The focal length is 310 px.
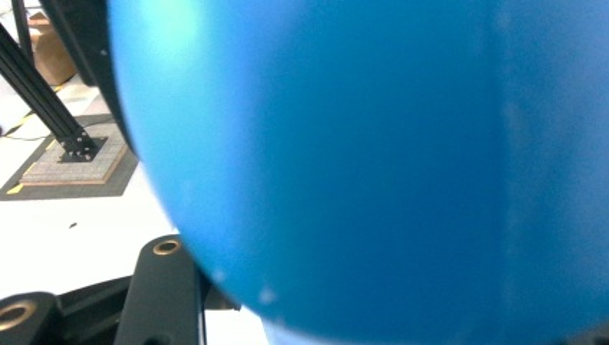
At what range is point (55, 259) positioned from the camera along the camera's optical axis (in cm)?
111.7

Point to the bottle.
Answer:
(374, 166)

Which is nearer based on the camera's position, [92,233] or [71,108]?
[92,233]

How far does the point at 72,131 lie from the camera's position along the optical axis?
141.4cm

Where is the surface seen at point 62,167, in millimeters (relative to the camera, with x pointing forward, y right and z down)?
(1443, -1126, -20)

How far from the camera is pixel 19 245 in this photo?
3.830ft

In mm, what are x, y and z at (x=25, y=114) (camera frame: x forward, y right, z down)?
(1807, -1626, -336)

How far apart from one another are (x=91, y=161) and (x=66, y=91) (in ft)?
2.88

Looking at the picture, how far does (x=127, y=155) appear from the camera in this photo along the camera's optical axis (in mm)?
1494

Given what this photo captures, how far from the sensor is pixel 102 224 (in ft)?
3.98

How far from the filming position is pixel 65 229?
1206 mm

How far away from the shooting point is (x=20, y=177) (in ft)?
4.65

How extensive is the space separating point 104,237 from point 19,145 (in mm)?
898

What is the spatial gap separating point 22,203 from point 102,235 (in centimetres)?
46.1

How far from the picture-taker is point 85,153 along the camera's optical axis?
1.49 m

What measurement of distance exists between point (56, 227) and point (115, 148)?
0.45 meters
